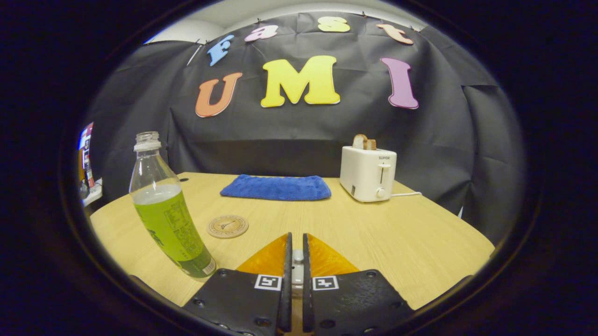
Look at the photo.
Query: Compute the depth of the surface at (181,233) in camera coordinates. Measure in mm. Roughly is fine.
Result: approximately 96 millimeters
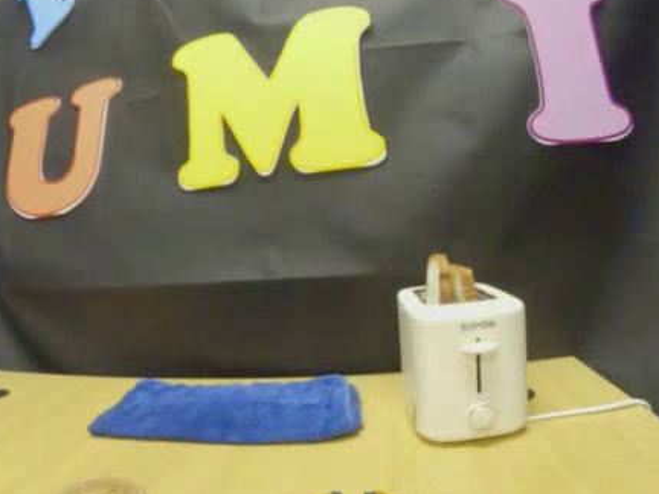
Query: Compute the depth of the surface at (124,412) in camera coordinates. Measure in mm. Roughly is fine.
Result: approximately 579 millimeters
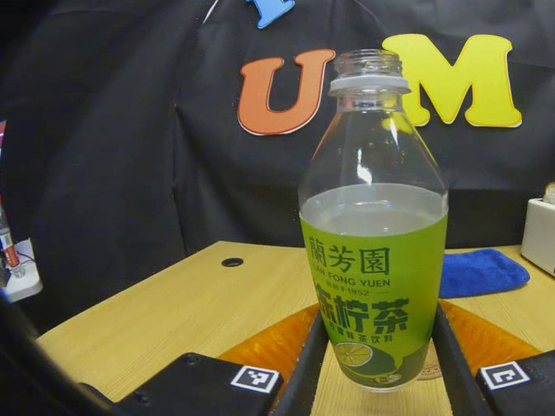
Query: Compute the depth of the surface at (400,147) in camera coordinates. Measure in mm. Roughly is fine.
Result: approximately 83 millimeters
